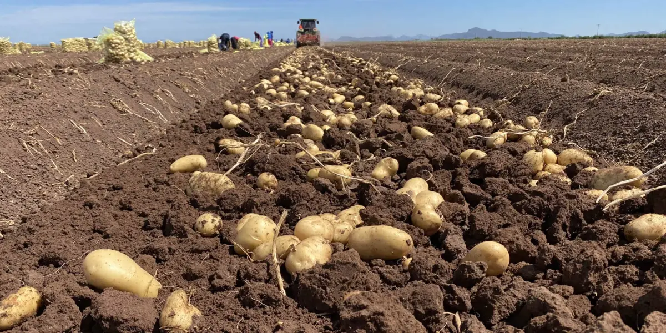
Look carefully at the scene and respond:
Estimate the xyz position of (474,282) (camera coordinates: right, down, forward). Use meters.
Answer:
(0.76, 0.62, 2.11)

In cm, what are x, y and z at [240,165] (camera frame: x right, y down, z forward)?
(-93, -1, 394)

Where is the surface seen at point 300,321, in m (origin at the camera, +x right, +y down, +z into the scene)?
(-0.16, 0.77, 1.96)

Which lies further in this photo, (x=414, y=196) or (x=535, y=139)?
(x=535, y=139)

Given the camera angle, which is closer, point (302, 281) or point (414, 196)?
point (302, 281)

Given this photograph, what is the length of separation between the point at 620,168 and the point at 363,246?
2088mm

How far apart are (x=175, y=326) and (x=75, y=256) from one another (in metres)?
1.16

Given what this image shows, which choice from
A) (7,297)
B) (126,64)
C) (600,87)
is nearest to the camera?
(7,297)

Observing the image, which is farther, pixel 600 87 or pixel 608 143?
pixel 600 87

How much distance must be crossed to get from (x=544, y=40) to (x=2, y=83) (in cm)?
4359

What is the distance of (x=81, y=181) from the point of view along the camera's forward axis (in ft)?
12.6

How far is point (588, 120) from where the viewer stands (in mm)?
4820

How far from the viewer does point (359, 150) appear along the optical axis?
13.9 feet

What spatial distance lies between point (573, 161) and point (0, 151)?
5.38 meters

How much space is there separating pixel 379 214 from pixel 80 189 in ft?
9.56

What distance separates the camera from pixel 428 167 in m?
3.52

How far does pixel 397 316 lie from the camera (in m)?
1.79

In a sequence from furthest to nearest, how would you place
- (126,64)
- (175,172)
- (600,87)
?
(126,64) > (600,87) > (175,172)

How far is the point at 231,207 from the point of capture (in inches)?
121

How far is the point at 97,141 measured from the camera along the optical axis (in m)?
4.75

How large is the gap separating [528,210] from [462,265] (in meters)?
0.89

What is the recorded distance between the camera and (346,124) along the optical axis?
5254 millimetres

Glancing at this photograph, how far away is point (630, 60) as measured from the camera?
31.5 ft
